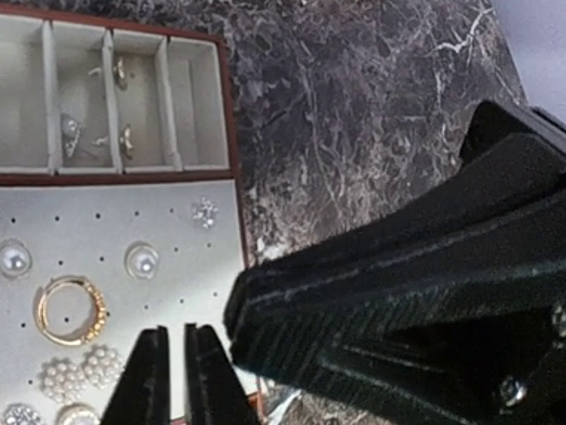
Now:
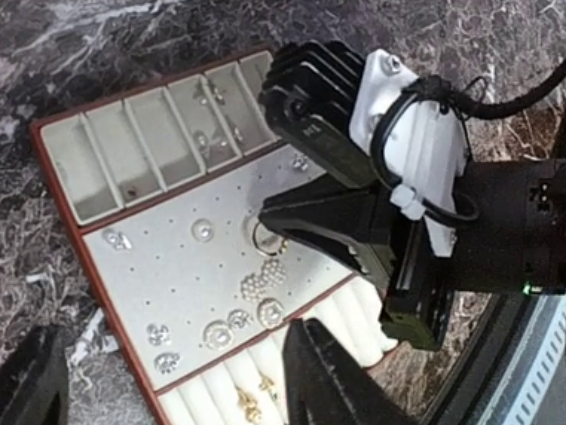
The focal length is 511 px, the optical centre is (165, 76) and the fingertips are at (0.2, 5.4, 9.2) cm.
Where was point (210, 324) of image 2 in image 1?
out of view
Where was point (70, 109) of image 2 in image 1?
out of view
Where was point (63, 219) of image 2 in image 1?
out of view
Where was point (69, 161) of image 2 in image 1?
out of view
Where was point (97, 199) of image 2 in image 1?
out of view
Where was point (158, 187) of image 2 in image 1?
out of view
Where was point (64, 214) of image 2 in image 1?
out of view
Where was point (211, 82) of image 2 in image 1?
[118, 50]
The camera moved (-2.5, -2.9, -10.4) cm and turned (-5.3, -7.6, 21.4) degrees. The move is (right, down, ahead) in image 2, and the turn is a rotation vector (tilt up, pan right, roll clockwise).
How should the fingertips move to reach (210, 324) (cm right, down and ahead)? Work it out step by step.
In image 1: out of view, so can't triangulate
Estimated depth ≈ 23.9 cm
Right of the camera ≈ 2.3 cm
Down from the camera ≈ 12.7 cm
Offset = (right, down, depth) − fingertips = (2.3, 12.7, 23.9) − (0.2, 5.4, 9.2) = (2.1, 7.3, 14.7) cm
Between the fingers? no
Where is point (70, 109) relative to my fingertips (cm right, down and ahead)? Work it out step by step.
In image 1: out of view, so can't triangulate
Estimated depth ≈ 26.3 cm
Right of the camera = (x − centre x) × depth / focal length = (70 − 165) × 26.3 / 511 = -4.9 cm
Down from the camera = (y − centre y) × depth / focal length = (109 − 76) × 26.3 / 511 = 1.7 cm
Offset = (right, down, depth) − fingertips = (-4.9, 1.7, 26.3) − (0.2, 5.4, 9.2) = (-5.1, -3.7, 17.1) cm
Between the fingers? no
